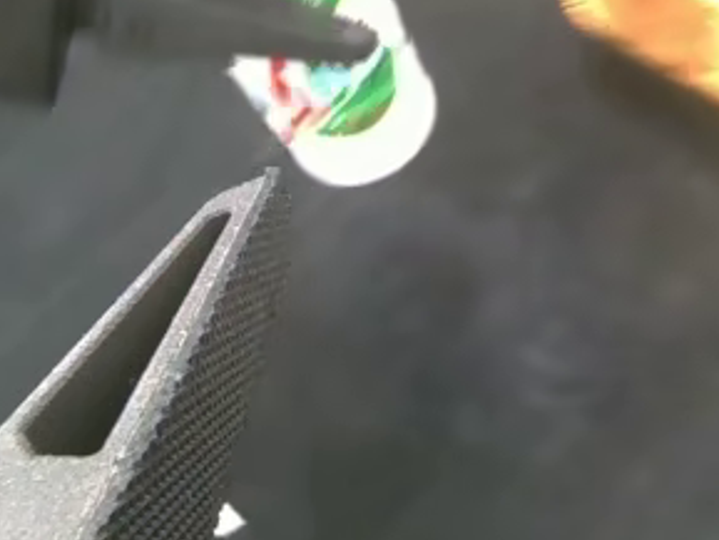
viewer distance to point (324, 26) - 231 mm
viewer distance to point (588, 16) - 363 mm
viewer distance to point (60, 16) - 214 mm
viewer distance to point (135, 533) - 88 mm
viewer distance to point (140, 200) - 406 mm
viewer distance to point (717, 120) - 333 mm
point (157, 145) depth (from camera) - 417 mm
